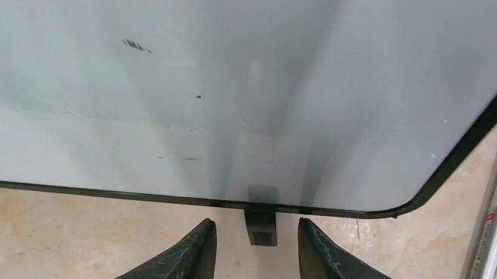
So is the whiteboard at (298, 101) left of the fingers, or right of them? Right.
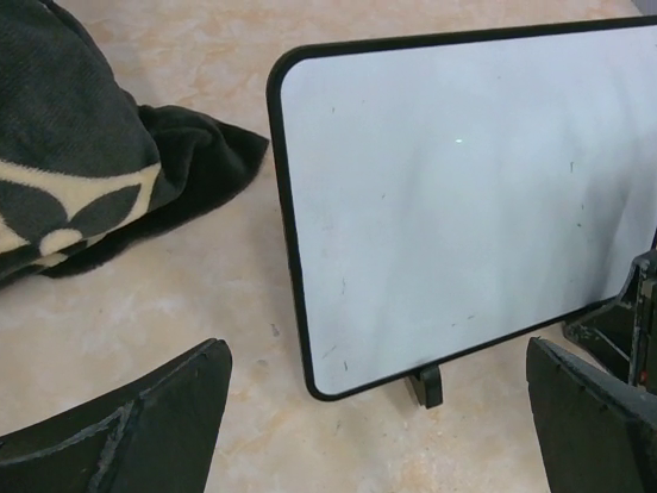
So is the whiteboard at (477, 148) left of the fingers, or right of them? Right.
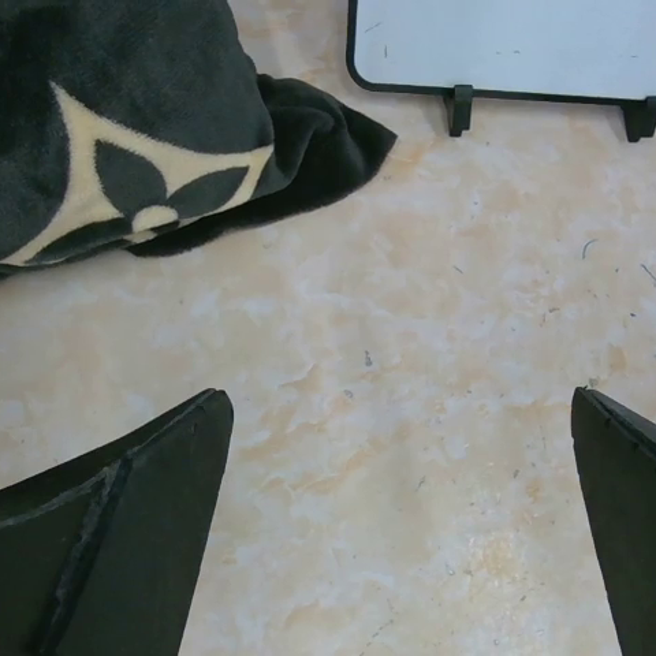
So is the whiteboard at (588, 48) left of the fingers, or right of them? Right.
